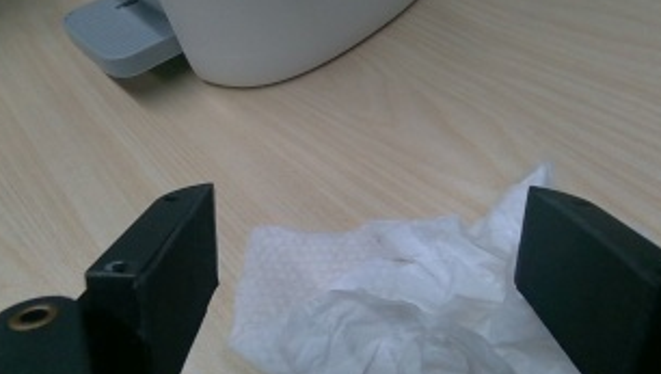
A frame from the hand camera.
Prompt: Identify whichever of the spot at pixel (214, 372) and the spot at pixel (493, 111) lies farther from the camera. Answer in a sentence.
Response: Of the spot at pixel (214, 372) and the spot at pixel (493, 111), the one farther from the camera is the spot at pixel (493, 111).

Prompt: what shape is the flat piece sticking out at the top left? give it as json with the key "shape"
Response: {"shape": "rounded rectangle"}

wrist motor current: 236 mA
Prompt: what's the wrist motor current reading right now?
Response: 236 mA

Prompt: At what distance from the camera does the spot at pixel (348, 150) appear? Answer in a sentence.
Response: The spot at pixel (348, 150) appears at a camera distance of 203 mm.

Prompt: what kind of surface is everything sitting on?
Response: it's all on a light surface with a wood grain pattern.

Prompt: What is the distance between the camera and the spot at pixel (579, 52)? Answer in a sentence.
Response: Looking through the camera, the spot at pixel (579, 52) is about 228 mm away.

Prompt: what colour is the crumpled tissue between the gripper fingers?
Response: the crumpled tissue is white.

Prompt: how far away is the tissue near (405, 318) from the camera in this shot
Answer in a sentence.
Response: The tissue near (405, 318) has a depth from the camera of 154 mm.

